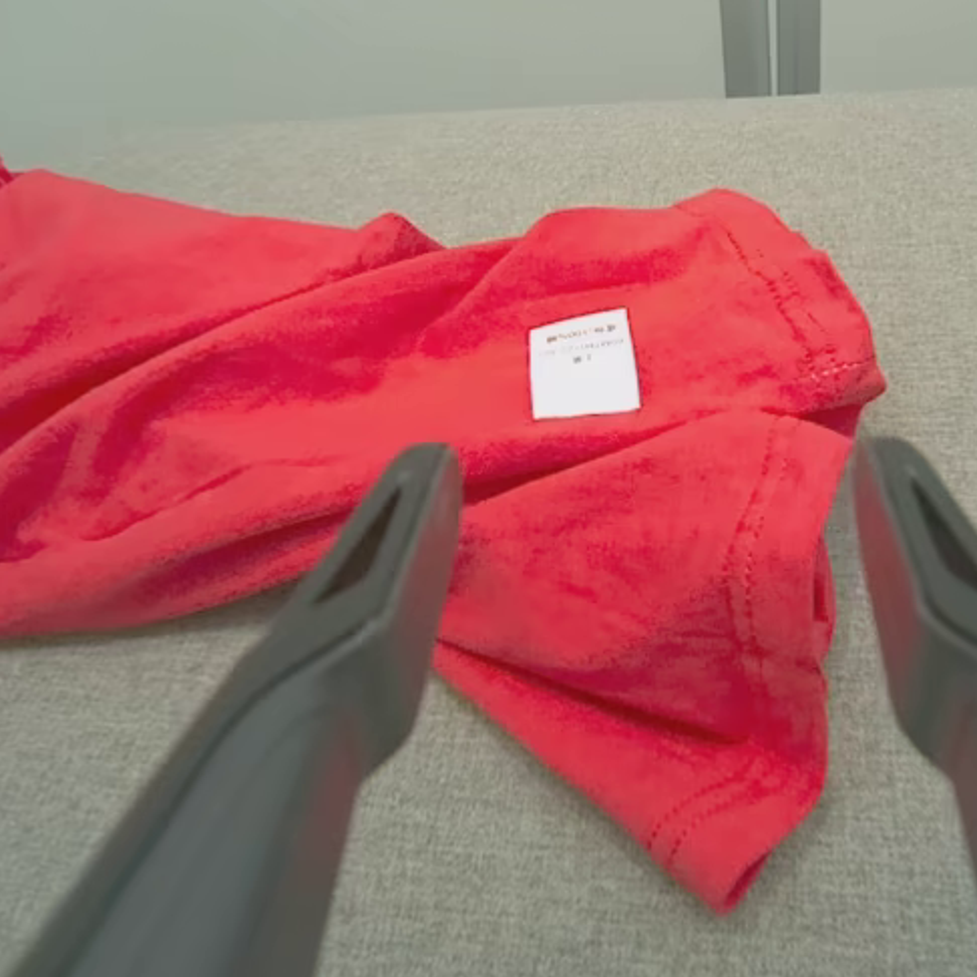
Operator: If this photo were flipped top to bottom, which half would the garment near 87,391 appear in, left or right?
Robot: left
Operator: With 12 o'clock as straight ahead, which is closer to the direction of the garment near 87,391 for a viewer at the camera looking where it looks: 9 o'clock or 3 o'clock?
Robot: 9 o'clock
